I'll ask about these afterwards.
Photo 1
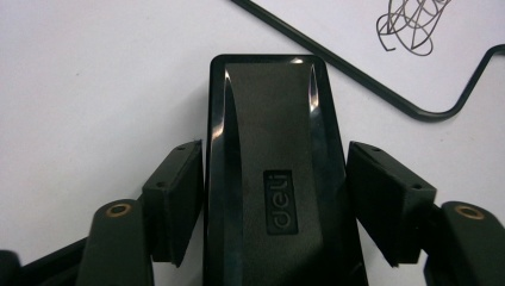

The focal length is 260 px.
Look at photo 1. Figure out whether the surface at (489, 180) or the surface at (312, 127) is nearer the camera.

the surface at (312, 127)

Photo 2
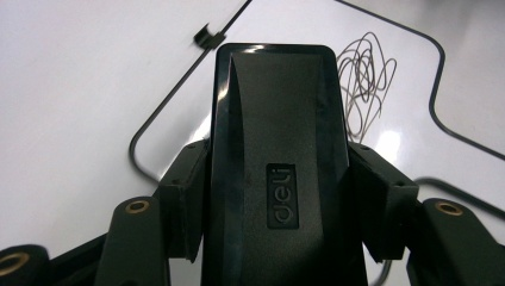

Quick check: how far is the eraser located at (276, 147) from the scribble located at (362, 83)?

around 137 mm

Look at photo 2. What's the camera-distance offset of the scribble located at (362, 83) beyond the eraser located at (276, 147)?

around 107 mm

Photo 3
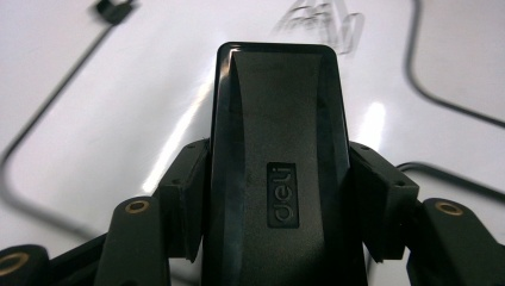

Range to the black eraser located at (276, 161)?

around 81 mm

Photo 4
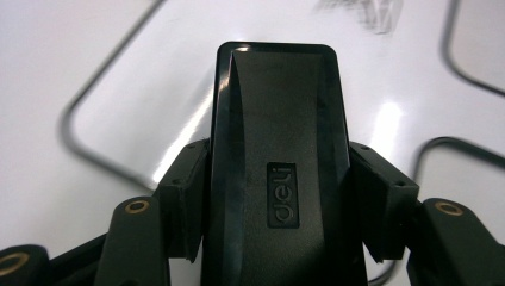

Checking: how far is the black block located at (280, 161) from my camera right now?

around 81 mm

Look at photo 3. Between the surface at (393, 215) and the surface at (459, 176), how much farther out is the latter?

around 57 mm

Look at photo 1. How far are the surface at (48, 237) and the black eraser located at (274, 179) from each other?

around 99 mm

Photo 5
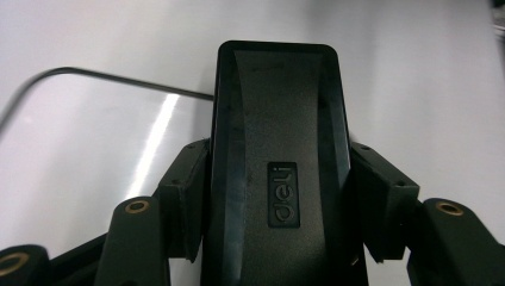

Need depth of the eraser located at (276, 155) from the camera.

around 82 mm

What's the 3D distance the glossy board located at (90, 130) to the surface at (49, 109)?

around 24 mm

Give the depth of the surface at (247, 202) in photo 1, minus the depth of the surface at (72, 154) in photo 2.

-82 mm

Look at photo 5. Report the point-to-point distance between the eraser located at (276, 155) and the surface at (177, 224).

around 35 mm

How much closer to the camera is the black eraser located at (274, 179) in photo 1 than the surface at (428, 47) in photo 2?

129 mm

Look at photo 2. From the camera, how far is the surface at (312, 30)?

around 209 mm

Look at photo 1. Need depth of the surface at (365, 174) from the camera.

around 80 mm

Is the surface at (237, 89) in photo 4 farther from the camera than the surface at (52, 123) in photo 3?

no

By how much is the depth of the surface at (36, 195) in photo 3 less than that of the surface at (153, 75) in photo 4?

25 mm

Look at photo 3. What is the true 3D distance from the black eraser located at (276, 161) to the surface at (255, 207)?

around 16 mm

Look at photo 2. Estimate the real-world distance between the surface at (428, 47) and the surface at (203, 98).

around 186 mm

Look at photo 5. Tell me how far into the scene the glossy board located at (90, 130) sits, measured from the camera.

around 119 mm

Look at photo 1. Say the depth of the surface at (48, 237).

around 106 mm

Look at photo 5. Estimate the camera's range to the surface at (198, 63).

around 140 mm

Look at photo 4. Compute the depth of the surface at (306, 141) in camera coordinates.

around 84 mm

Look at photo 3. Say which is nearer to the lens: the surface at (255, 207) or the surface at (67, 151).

the surface at (255, 207)

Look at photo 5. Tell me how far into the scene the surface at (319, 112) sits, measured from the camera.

around 88 mm

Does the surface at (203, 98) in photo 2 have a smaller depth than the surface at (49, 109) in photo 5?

no

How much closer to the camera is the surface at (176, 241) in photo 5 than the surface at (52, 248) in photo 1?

39 mm

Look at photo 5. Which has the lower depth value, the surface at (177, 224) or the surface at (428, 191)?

the surface at (177, 224)

